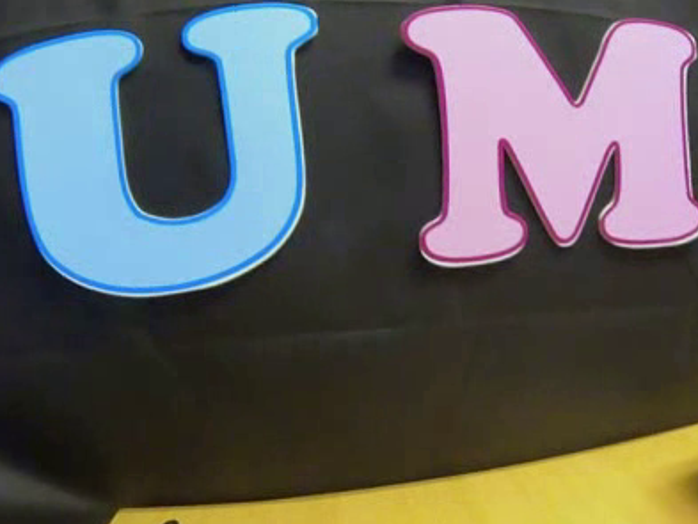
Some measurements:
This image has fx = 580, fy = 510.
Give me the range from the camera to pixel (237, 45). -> Around 23.2 inches.
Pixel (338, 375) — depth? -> Somewhere near 25.2 inches.
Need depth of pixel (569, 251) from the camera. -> About 26.1 inches from the camera.
